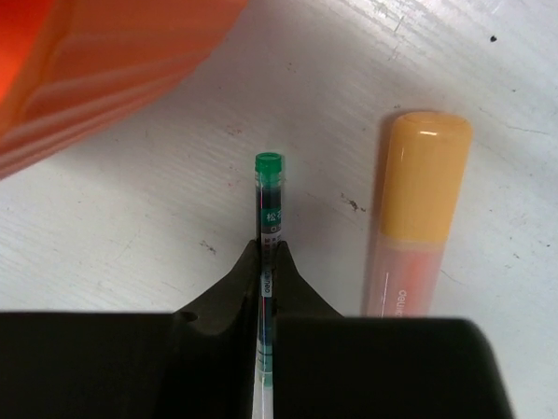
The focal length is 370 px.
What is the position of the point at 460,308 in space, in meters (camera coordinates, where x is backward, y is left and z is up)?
(-0.152, -0.077, -0.042)

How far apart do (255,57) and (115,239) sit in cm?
9.6

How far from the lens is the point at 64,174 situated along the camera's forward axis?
5.72 inches

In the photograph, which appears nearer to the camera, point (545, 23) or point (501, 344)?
point (545, 23)

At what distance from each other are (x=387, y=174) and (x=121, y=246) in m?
0.114

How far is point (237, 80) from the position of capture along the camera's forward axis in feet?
0.401

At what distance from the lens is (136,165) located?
140mm

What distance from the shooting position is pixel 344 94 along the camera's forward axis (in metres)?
0.120

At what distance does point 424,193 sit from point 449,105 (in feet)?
0.098

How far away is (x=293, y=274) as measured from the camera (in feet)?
0.355

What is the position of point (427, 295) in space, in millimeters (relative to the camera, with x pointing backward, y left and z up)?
(-148, -61, -35)

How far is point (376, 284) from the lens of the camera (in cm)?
15.0

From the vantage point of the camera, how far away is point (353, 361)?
0.102 feet

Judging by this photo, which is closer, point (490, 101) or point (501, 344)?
point (490, 101)

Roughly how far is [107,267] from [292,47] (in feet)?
0.399

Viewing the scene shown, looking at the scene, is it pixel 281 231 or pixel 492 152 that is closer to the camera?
pixel 492 152

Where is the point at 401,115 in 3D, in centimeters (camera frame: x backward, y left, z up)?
(-12.1, -4.1, 3.1)

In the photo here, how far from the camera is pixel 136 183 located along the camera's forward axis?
14.3cm

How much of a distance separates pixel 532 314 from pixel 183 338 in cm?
16.3

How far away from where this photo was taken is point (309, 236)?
0.476ft

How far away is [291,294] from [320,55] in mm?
75
